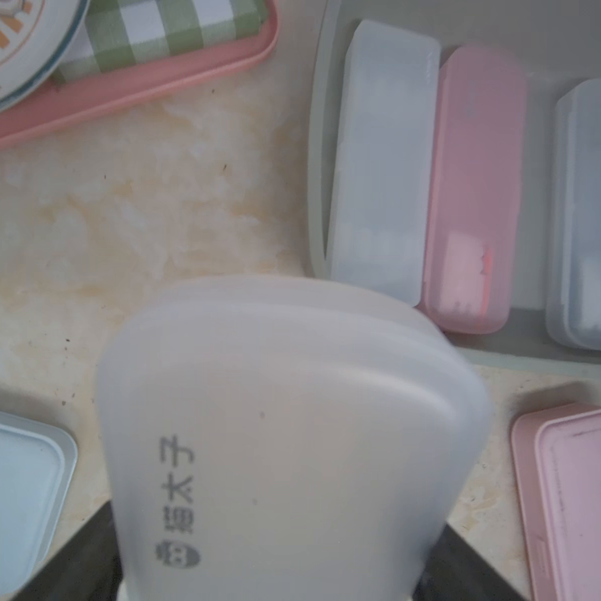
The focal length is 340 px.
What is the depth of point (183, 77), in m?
0.245
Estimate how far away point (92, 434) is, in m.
0.233
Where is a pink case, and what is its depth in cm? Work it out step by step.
Pixel: (481, 103)
Endpoints: (463, 332), (487, 48)
Apparent span = √((487 − 463)² + (332 − 48)²) = 285 px
Actual span ≈ 21.9 cm
Depth = focal length × actual span / apparent span = 340 × 21.9 / 285 = 26.1 cm
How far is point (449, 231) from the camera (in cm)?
27.0
